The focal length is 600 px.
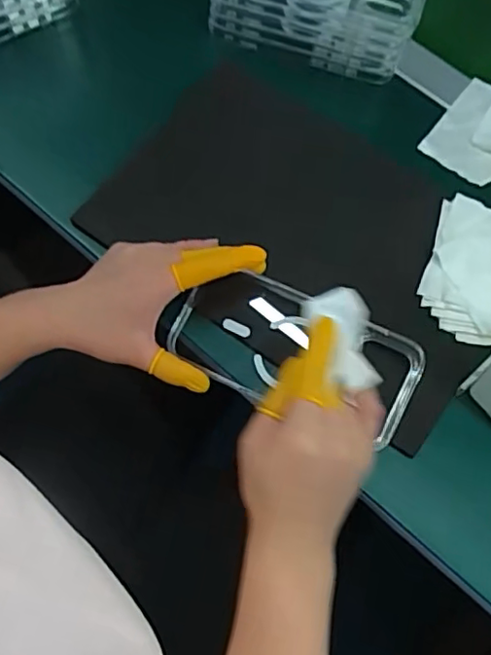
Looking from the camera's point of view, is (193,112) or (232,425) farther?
(193,112)

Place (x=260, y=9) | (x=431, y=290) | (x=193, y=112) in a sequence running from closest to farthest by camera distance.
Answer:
(x=431, y=290) → (x=260, y=9) → (x=193, y=112)

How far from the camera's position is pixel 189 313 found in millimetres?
439

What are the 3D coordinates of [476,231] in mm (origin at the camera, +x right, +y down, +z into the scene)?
(173, -70, 464)

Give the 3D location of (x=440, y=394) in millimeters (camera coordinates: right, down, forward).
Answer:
(135, 48, 417)

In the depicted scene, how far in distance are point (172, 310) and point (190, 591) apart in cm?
27.5

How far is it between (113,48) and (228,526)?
493 millimetres

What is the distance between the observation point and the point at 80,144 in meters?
0.654

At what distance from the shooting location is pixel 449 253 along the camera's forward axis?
45.3cm

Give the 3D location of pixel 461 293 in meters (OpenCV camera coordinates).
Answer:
(0.154, -0.022, 0.438)

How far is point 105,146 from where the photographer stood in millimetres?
660

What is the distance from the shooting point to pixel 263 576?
345mm

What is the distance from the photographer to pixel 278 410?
35.4 cm

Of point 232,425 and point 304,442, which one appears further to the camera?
point 232,425

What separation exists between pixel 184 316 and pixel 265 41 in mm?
262

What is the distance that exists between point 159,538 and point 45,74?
48.2 centimetres

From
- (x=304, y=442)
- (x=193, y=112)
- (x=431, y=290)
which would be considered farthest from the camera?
(x=193, y=112)

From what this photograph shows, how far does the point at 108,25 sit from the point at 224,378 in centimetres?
42.3

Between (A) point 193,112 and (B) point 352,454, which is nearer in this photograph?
(B) point 352,454

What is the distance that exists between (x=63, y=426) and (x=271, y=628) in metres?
0.302

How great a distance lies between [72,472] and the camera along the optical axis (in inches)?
22.13

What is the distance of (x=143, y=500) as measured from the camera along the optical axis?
562mm

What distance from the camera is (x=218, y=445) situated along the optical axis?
0.558 metres
